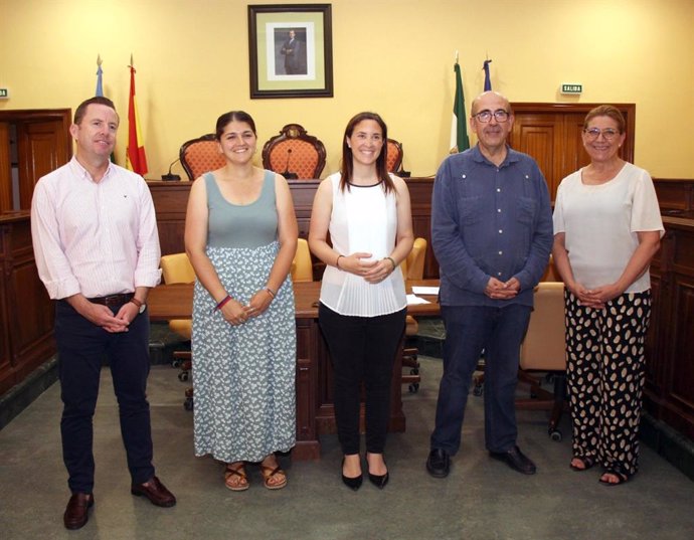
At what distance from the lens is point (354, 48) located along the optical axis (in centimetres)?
755

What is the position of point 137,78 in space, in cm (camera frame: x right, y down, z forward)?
(-226, -206, 753)

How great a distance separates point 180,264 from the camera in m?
4.39

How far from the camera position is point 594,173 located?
112 inches

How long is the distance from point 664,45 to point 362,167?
6.55 meters

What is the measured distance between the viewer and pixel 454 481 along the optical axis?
2902mm

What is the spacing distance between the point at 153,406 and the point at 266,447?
143 cm

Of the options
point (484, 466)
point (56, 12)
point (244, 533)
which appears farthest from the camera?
point (56, 12)

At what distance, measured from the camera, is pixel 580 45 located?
25.3 feet

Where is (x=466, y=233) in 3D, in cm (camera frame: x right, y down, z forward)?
(47, -14, 278)

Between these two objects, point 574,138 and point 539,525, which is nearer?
point 539,525

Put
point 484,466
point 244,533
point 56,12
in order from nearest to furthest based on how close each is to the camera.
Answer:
point 244,533
point 484,466
point 56,12

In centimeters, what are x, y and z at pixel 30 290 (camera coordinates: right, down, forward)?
(-194, 12, 428)

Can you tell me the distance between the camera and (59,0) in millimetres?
7496

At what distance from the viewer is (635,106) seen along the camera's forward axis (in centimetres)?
788

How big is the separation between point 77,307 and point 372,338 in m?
1.08

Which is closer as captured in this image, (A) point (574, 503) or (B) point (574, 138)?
(A) point (574, 503)

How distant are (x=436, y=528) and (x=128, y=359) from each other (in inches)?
49.7

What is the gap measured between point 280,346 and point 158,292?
116 cm

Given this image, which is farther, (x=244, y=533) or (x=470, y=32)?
(x=470, y=32)

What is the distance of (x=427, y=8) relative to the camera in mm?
7531

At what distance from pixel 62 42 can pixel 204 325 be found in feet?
19.8

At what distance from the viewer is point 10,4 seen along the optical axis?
7.48 m
